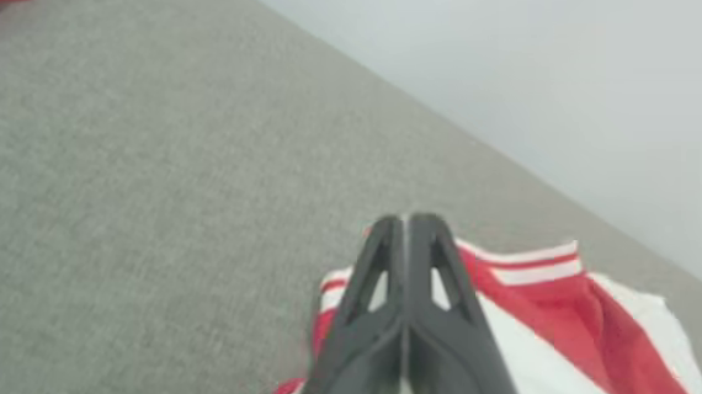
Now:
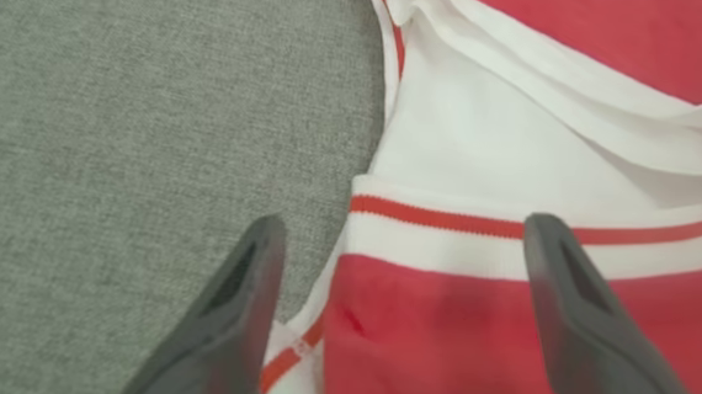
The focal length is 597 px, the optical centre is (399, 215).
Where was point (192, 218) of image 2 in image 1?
[204, 314]
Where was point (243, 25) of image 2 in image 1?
[252, 186]
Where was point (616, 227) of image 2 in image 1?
hidden
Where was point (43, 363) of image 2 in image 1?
[103, 388]
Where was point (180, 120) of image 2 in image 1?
[205, 246]
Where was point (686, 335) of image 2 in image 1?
out of view
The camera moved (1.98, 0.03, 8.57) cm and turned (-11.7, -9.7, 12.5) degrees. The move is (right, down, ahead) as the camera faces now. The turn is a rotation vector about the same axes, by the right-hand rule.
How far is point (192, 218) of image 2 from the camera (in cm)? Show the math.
Same point in image 1: (204, 314)
Lens distortion: small
Corrected for the turn = (204, 314) rotated by (11.7, 9.7, -12.5) degrees = (324, 217)
Shift in x = 324 - 192 = 132 px
Pixels from centre = 324 - 399 = -75 px
Depth = (focal length × move right - pixels from centre × move ahead) / shift = (597 × 1.98 - (-75) × 8.57) / 132 = (1182.06 - (-642.75)) / 132 = 1824.81 / 132 = 13.8 cm
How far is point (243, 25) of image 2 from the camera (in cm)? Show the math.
Same point in image 1: (252, 186)
Lens distortion: small
Corrected for the turn = (252, 186) rotated by (11.7, 9.7, -12.5) degrees = (337, 86)
Shift in x = 337 - 243 = 94 px
Pixels from centre = 337 - 399 = -62 px
Depth = (focal length × move right - pixels from centre × move ahead) / shift = (597 × 1.98 - (-62) × 8.57) / 94 = (1182.06 - (-531.34)) / 94 = 1713.4 / 94 = 18.2 cm
